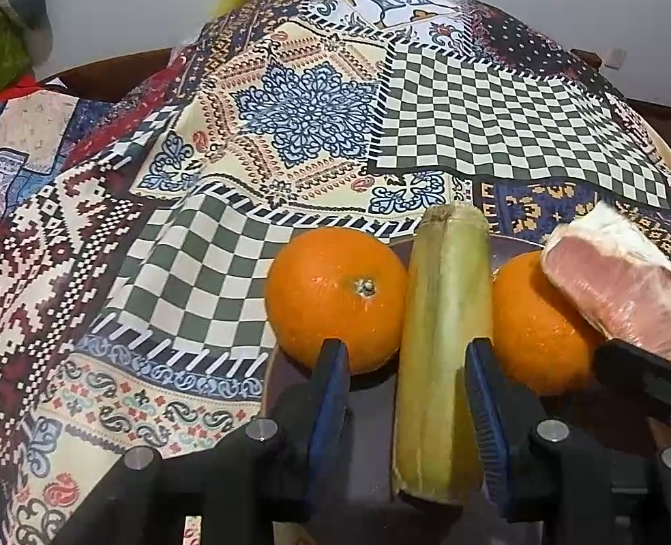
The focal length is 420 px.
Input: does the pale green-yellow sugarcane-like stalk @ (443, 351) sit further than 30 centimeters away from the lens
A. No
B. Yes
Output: A
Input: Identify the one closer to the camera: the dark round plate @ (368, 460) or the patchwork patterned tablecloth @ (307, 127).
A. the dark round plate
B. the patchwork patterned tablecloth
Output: A
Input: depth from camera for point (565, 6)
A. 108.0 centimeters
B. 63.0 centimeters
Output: A
